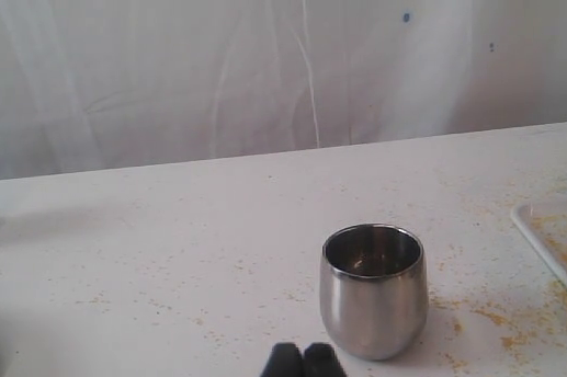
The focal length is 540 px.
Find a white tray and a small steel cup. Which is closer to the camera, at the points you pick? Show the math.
White tray: at (545, 224), depth: about 51.2 cm
Small steel cup: at (373, 263), depth: about 39.1 cm
Compare the depths: 39.1 < 51.2
Closer: small steel cup
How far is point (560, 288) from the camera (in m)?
0.427
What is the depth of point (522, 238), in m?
0.494
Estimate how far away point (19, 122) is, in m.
0.773
